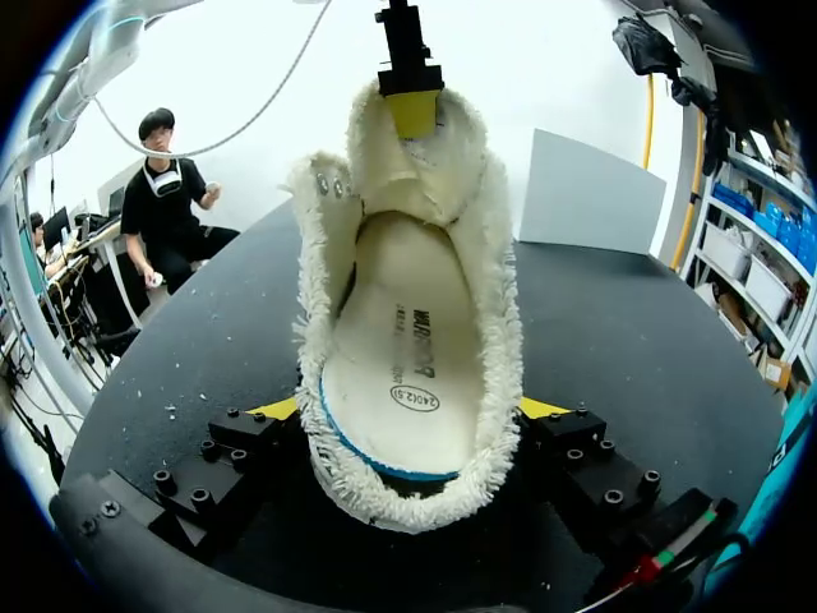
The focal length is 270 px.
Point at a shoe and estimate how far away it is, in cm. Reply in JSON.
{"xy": [410, 328], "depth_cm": 12.2}
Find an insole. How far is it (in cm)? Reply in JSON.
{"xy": [401, 386], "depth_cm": 8.9}
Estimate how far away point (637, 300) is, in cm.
20.5
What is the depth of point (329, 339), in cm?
8.8
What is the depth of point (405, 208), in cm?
14.4
